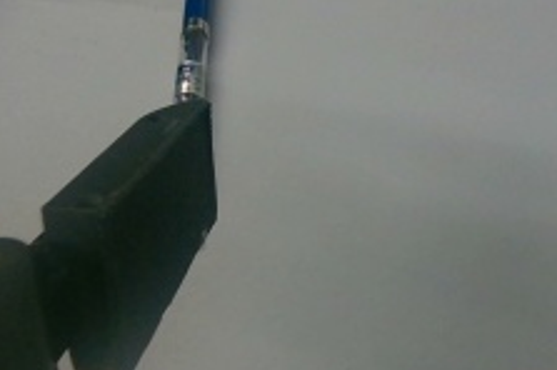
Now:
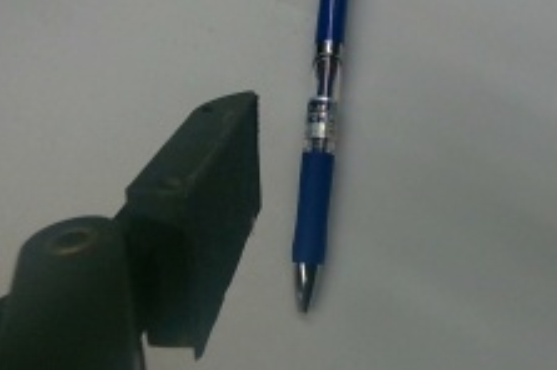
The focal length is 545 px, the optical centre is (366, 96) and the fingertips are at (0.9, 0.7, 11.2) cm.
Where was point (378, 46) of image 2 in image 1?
[249, 35]
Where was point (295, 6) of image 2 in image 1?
[172, 11]
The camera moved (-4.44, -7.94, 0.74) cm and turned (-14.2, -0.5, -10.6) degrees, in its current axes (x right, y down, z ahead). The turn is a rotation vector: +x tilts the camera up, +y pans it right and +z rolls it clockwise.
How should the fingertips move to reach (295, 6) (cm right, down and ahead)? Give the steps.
In image 1: (172, 11)
Lens distortion: small
Corrected for the turn = (172, 11) rotated by (14.2, 0.5, 10.6) degrees = (195, -173)
Disparity in y = -173 − 6 = -179 px
Pixels from centre = -173 − 96 = -269 px
Depth = (focal length × move down − pixels from centre × move ahead) ÷ disparity = (545 × (-7.94) − (-269) × 0.74) ÷ (-179) = (-4327.3 − (-199.06)) ÷ (-179) = -4128.24 ÷ (-179) = 23.1 cm
Right of the camera = (x − centre x) × depth ÷ focal length = (295 − 366) × 23.1 ÷ 545 = -3.0 cm
Down from the camera = (y − centre y) × depth ÷ focal length = (6 − 96) × 23.1 ÷ 545 = -3.8 cm
Offset = (right, down, depth) − fingertips = (-3.0, -3.8, 23.1) − (0.9, 0.7, 11.2) = (-3.9, -4.5, 11.9) cm
Between the fingers? no
